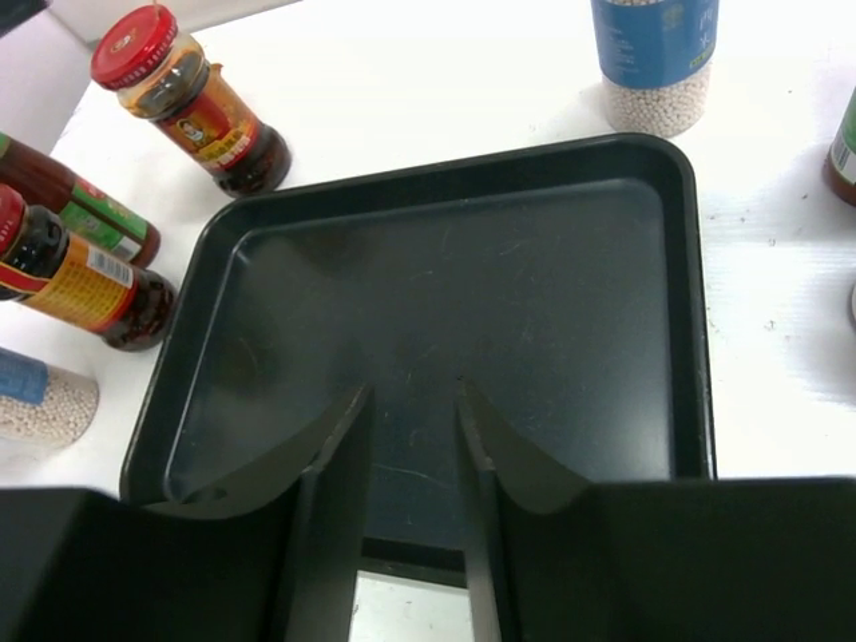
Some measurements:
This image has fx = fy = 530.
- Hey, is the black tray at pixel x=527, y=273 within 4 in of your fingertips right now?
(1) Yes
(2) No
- 2
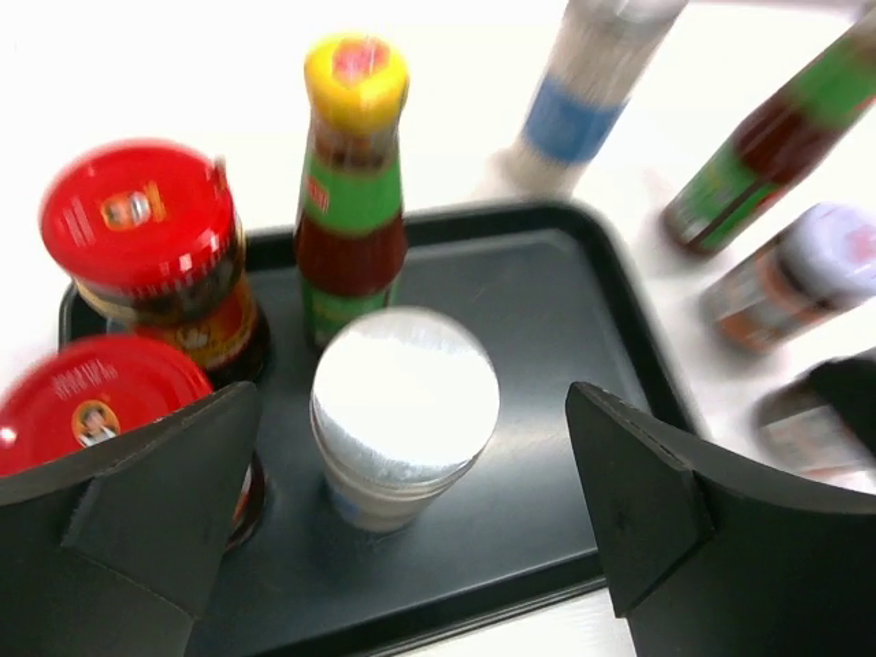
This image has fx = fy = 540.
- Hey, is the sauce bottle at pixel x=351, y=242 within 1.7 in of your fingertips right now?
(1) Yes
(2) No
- 2
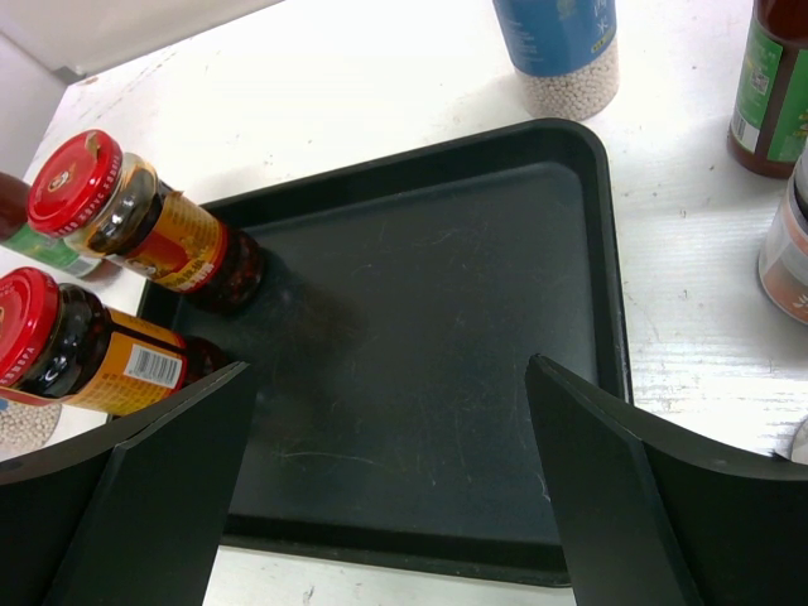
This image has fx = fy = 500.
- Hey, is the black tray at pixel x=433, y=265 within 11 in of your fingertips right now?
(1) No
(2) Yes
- 2
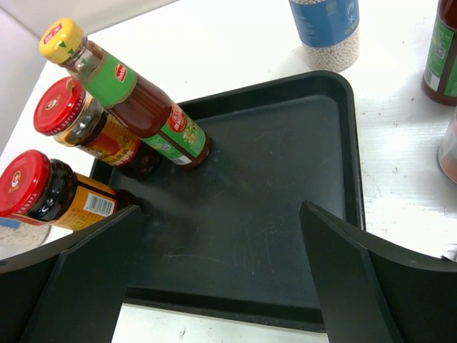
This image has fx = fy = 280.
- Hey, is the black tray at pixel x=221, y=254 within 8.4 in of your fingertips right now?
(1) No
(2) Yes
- 2
